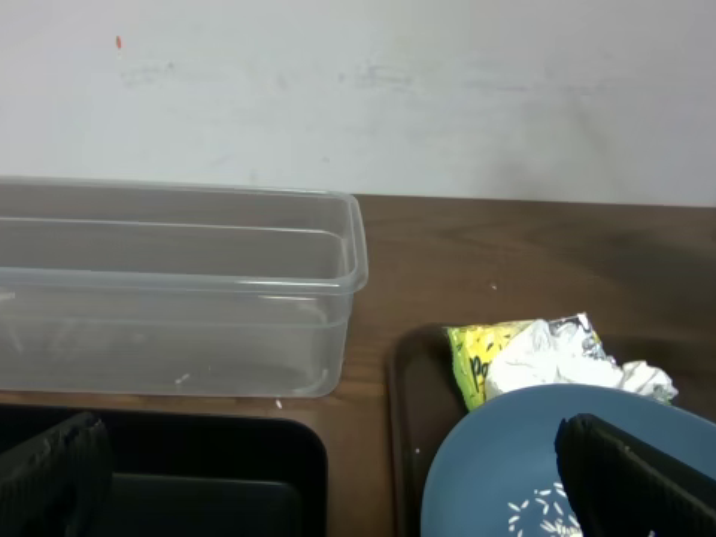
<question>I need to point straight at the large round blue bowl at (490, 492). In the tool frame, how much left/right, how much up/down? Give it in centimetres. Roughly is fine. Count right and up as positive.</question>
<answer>[8, -14]</answer>
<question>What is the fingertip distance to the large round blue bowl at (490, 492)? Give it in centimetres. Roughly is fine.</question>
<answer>20</answer>
